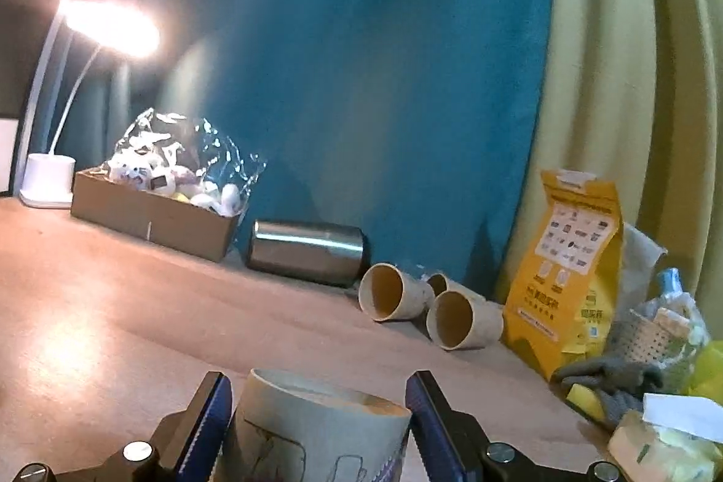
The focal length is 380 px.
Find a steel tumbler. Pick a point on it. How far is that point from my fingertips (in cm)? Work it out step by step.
Where the fingertips would meet: at (321, 383), depth ≈ 12.9 cm
Steel tumbler: at (308, 249), depth ≈ 51.2 cm
Forward = object depth − fingertip depth = 51.2 − 12.9 = 38.3 cm
Right of the fingertips ≈ -1.4 cm
Down from the fingertips ≈ -7.7 cm
Straight-line distance = √(forward² + right² + down²) = √(38.3² + (-1.4)² + (-7.7)²) = 39.1 cm
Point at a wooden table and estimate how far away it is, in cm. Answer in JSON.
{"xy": [78, 320], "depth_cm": 25.6}
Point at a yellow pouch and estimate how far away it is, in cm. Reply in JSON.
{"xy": [570, 276], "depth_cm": 40.3}
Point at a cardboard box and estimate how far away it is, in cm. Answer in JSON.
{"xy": [152, 221], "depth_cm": 48.2}
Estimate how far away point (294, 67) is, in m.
0.52
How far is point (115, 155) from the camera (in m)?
0.46
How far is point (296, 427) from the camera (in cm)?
9.2
